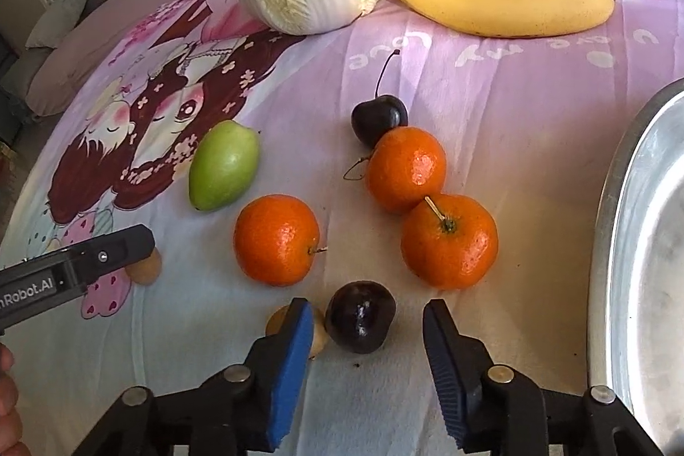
Looking from the camera, should the label 'the dark cherry at (362,308) is on the right of the green round fruit at (226,161)' be rejected? no
Does nudging the dark cherry at (362,308) on its right side, as the camera sees it, move it closer or farther, relative to the green round fruit at (226,161)? closer
